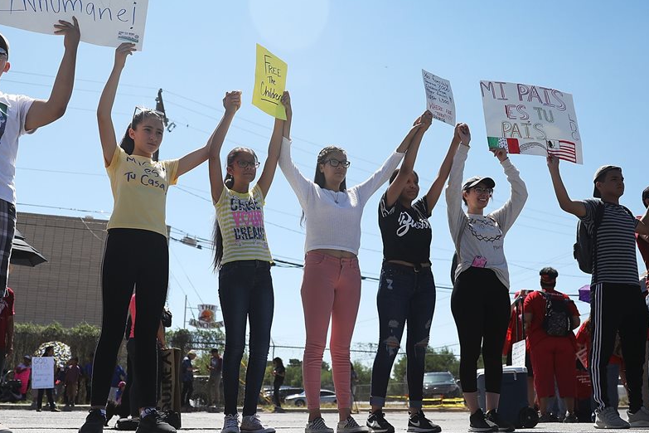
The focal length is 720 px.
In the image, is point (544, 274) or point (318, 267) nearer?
point (318, 267)

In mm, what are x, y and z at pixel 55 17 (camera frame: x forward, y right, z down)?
(4551, -1699, -1255)

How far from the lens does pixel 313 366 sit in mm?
5059

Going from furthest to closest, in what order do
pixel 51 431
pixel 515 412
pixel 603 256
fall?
pixel 515 412 > pixel 603 256 > pixel 51 431

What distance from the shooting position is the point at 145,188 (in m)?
4.28

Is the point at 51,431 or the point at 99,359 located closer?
the point at 99,359

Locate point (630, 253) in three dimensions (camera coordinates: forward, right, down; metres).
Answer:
(5.61, 2.36, 0.29)

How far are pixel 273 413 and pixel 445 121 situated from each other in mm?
16299

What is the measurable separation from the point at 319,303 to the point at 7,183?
7.25 feet

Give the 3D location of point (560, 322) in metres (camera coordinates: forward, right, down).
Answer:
(7.67, 2.50, 1.12)

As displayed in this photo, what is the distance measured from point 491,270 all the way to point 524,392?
8.88 feet

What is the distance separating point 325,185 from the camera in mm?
5561

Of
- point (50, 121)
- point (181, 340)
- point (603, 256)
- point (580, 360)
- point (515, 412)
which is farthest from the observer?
point (181, 340)

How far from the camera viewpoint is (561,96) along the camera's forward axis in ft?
23.4

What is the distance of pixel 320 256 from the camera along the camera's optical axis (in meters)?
5.09

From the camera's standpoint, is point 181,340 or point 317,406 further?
point 181,340

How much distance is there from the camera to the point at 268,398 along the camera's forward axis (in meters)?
30.3

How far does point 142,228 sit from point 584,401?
22.5 ft

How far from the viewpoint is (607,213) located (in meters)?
5.76

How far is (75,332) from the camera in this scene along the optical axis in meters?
29.1

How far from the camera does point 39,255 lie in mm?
7098

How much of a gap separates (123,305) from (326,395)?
34137 mm

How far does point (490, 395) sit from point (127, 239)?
3012 mm
